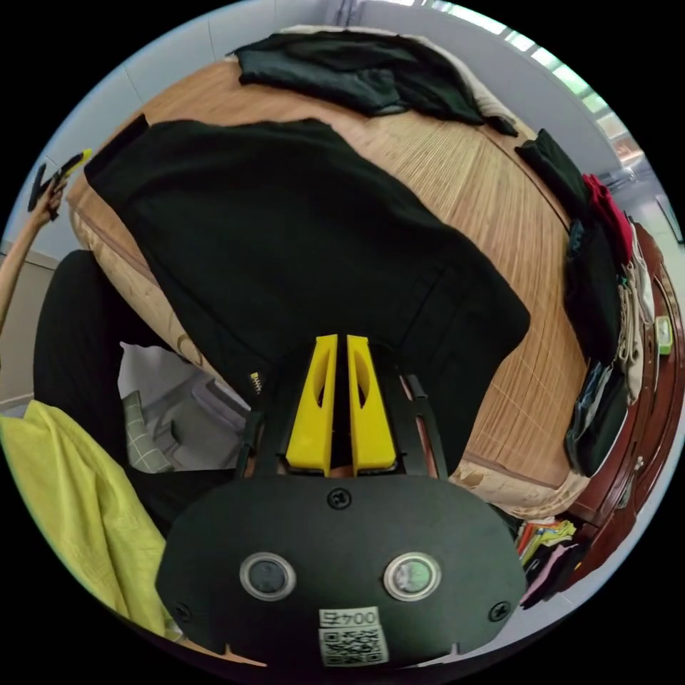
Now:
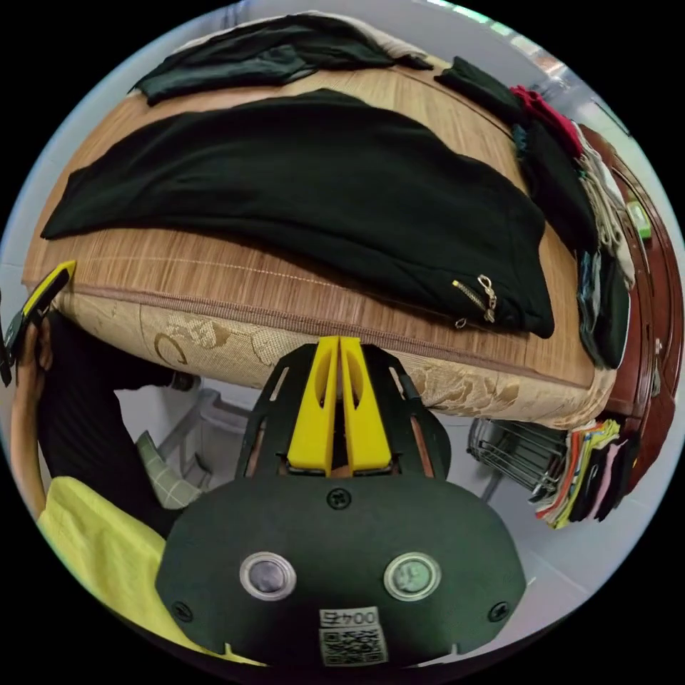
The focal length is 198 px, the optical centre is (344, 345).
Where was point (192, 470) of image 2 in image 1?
[163, 435]
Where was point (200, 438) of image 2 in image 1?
[181, 410]
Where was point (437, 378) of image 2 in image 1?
hidden
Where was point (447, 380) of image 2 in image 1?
hidden
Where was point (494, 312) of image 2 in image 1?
moved
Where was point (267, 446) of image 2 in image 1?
on the gripper
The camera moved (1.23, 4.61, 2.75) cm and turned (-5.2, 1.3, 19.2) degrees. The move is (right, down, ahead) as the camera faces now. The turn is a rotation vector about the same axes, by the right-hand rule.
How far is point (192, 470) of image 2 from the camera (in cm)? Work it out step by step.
Same point in image 1: (163, 435)
Lens distortion: too large to triangulate
Depth by eye ~ 60.0 cm
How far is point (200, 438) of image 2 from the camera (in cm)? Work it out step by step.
Same point in image 1: (181, 410)
Lens distortion: too large to triangulate
Depth by eye ~ 66.7 cm
